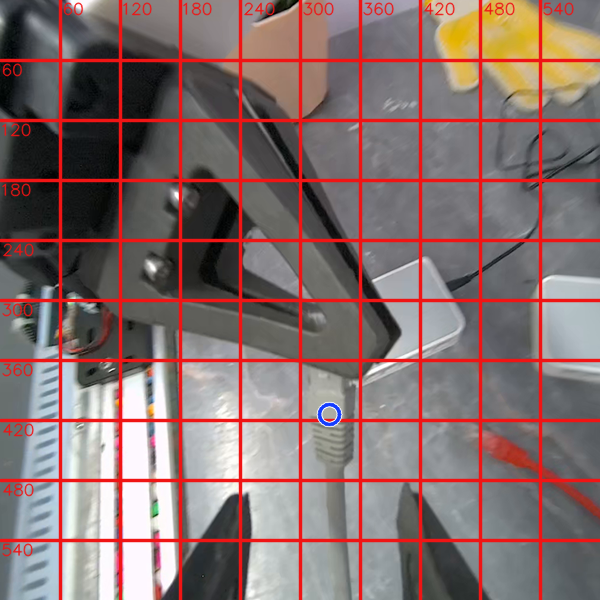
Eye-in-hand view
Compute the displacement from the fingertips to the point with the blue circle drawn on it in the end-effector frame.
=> 0.3 centimeters to the right / 0.4 centimeters up / 2.7 centimeters forward
